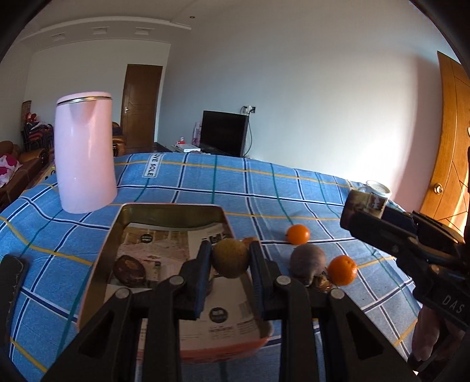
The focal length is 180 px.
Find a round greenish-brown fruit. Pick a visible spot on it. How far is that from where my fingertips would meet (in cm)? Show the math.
Where the fingertips would meet: pixel (229, 247), depth ≈ 13.1 cm
Round greenish-brown fruit: pixel (231, 258), depth ≈ 10.6 cm
Forward = object depth − fingertip depth = 10.6 − 13.1 = -2.5 cm
Right of the fingertips ≈ 0.1 cm
Down from the fingertips ≈ 0.0 cm
Straight-line distance = √(forward² + right² + down²) = √((-2.5)² + 0.1² + 0.0²) = 2.5 cm
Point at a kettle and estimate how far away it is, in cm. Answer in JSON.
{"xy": [84, 153], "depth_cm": 22.3}
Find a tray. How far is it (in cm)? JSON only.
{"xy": [99, 264], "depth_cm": 13.4}
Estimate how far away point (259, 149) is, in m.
1.71
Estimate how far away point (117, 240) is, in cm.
20.2
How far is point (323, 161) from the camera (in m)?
1.25
